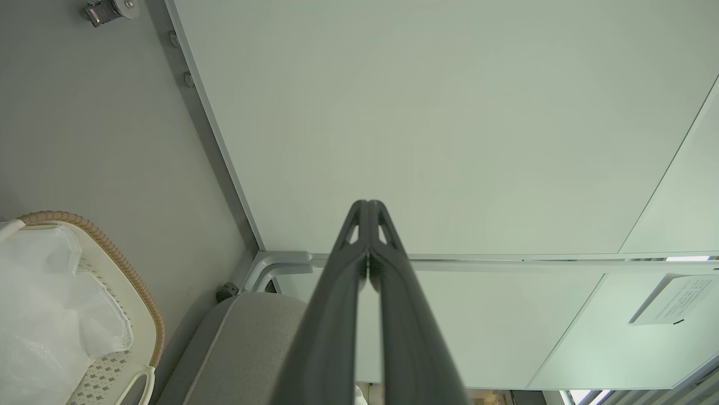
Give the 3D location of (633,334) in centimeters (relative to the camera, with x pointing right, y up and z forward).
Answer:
(103.2, -46.0, 97.1)

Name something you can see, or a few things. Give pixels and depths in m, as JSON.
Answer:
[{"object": "basket", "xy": [140, 292], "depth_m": 0.397}]

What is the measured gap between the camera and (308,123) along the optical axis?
695mm

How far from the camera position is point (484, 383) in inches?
48.93

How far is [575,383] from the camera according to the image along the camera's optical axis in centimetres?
117.6

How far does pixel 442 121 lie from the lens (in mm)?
658

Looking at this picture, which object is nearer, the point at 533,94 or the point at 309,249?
the point at 533,94

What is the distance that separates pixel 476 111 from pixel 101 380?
0.882m

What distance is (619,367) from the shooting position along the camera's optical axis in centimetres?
108.6

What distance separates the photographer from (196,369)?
2.058 feet

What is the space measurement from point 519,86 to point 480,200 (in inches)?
11.66

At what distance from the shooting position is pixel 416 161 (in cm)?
72.2

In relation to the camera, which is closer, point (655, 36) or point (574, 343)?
point (655, 36)

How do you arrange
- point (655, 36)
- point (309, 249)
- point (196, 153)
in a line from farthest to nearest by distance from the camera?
point (309, 249) → point (196, 153) → point (655, 36)

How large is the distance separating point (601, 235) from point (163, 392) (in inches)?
47.87

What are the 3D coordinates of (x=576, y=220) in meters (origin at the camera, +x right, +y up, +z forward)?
(0.612, -0.020, 0.757)

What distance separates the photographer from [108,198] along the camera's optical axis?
501 millimetres

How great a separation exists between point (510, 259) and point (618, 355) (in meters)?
0.739
